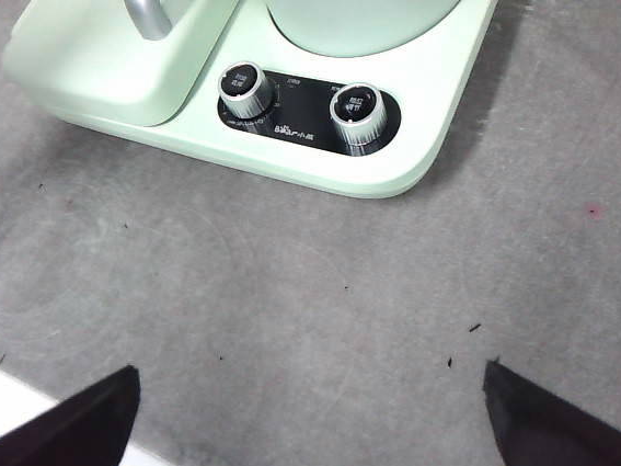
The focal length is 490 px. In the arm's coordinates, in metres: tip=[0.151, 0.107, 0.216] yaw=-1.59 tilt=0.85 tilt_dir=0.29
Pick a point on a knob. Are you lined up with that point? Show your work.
Knob: pixel (243, 87)
Spot straight below the gripper: (417, 444)
Error right in the image ≈ -0.086 m
Error up in the image ≈ 0.218 m
Image right, in the arm's axes = (cos(yaw), sin(yaw)) = (cos(-1.59), sin(-1.59)) = (-0.019, -1.000)
Image up, in the arm's axes = (-sin(yaw), cos(yaw)) = (1.000, -0.019)
Move = error right · image right + error up · image up = -0.086 · (-0.019, -1.000) + 0.218 · (1.000, -0.019) = (0.220, 0.082) m
Goal = tip + move = (0.151, 0.107) + (0.220, 0.082) = (0.371, 0.189) m
Length of the move = √(0.220² + 0.082²) = 0.235 m
Lined up (within 0.02 m)? 0.235 ≥ 0.02, so no
